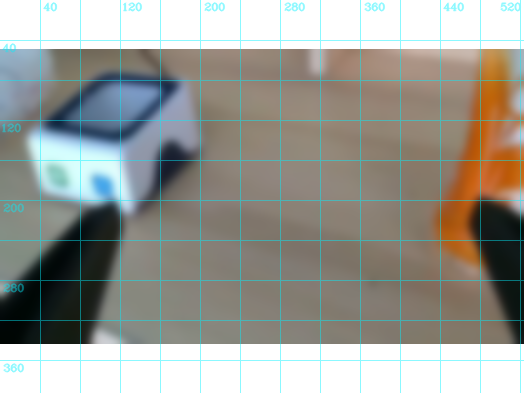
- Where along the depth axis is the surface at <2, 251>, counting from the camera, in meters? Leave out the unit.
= 0.325
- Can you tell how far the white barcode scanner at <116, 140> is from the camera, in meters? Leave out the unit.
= 0.323
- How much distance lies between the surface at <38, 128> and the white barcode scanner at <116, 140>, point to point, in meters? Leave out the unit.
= 0.073
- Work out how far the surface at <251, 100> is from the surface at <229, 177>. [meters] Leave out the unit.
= 0.147
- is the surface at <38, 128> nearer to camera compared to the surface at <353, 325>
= no
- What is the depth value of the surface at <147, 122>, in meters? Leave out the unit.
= 0.339
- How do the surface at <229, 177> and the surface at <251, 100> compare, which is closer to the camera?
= surface at <229, 177>
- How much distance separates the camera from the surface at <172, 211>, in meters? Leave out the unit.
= 0.347
